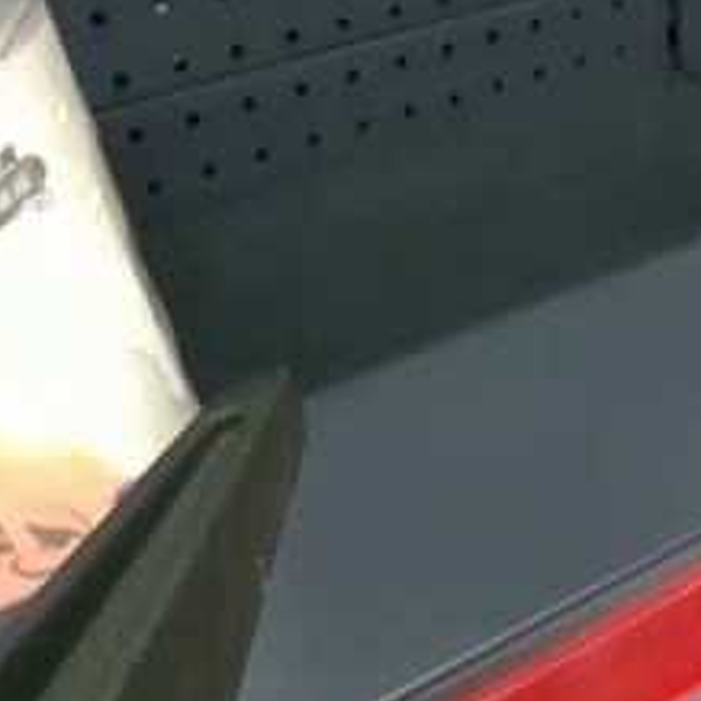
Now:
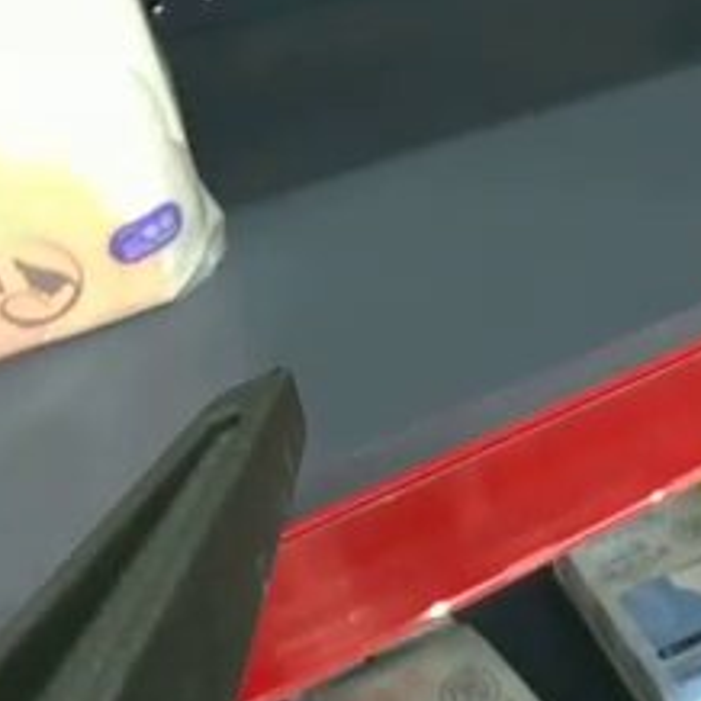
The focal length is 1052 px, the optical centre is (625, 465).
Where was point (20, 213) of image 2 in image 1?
[32, 486]
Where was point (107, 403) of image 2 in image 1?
hidden
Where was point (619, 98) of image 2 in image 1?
[601, 291]
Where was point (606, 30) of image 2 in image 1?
[589, 206]
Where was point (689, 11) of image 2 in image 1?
[670, 182]
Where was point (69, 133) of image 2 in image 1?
[77, 411]
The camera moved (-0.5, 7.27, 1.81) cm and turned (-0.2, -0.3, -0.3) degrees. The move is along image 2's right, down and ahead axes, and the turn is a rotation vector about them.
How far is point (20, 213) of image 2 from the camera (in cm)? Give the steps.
Same point in image 1: (32, 486)
Lens distortion: small
Corrected for the turn = (32, 486) rotated by (0.2, 0.3, 0.3) degrees = (39, 479)
Parallax in y = 479 − 213 = 266 px
Pixels from centre = 479 − 465 = 14 px
Depth = (focal length × move down − pixels from centre × move ahead) ÷ parallax = (1052 × 7.27 − 14 × 1.81) ÷ 266 = (7648.04 − 25.34) ÷ 266 = 7622.7 ÷ 266 = 28.7 cm
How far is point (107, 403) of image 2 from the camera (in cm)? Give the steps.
Same point in image 1: hidden, so can't triangulate
Estimated depth ≈ 29.1 cm
